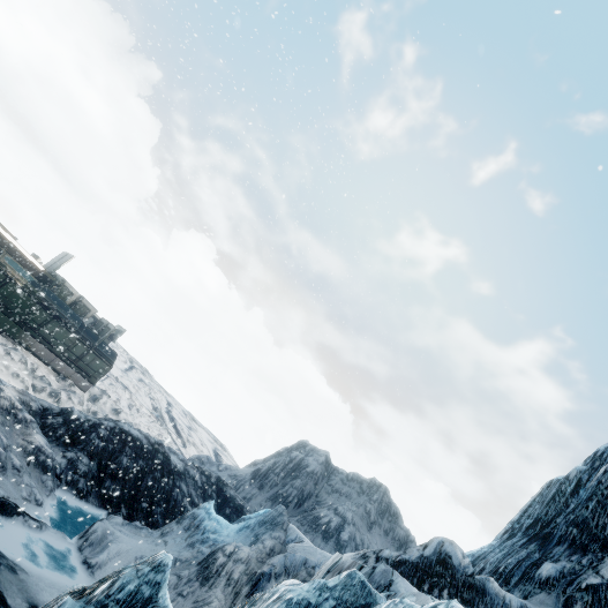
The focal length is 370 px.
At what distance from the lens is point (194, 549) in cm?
1347

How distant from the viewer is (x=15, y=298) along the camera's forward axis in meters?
25.0

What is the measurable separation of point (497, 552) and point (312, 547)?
999 cm

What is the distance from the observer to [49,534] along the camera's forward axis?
1151 cm

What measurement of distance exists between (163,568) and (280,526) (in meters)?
11.5

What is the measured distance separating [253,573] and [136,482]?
31.5ft

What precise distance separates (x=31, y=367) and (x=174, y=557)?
56.4 ft

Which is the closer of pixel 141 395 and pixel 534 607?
pixel 534 607

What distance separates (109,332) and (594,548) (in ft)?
105

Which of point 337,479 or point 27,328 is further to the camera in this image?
point 337,479

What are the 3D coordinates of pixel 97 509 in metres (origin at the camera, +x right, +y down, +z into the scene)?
(-8.49, 8.46, 15.93)

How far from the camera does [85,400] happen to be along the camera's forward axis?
1138 inches

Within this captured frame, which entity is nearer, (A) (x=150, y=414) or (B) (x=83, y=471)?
(B) (x=83, y=471)

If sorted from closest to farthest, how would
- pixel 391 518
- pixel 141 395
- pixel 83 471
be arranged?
1. pixel 83 471
2. pixel 391 518
3. pixel 141 395

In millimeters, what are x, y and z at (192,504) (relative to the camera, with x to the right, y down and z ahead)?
(-6521, 11791, 22469)

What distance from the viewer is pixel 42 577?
31.5 ft

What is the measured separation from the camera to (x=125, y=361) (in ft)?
175

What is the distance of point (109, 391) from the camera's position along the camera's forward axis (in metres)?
36.7

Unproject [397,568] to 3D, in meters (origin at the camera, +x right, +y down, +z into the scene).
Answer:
(3.25, 9.05, 12.90)

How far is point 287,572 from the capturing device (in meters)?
12.4

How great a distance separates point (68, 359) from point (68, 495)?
15768mm

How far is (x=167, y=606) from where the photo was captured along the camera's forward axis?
4.16 meters

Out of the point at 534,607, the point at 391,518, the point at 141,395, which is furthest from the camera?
the point at 141,395
